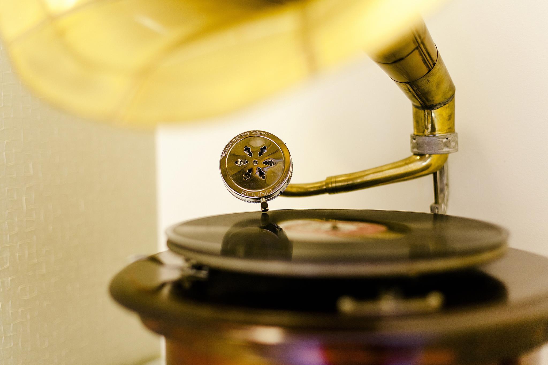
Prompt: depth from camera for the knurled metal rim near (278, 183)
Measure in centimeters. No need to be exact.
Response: 57 cm

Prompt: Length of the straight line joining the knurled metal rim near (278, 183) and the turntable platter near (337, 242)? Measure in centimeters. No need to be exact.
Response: 12 cm

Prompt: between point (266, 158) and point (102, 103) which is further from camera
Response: Point (266, 158)

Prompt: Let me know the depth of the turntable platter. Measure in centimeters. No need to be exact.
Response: 46 cm

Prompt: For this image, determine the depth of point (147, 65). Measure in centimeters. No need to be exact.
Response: 42 cm

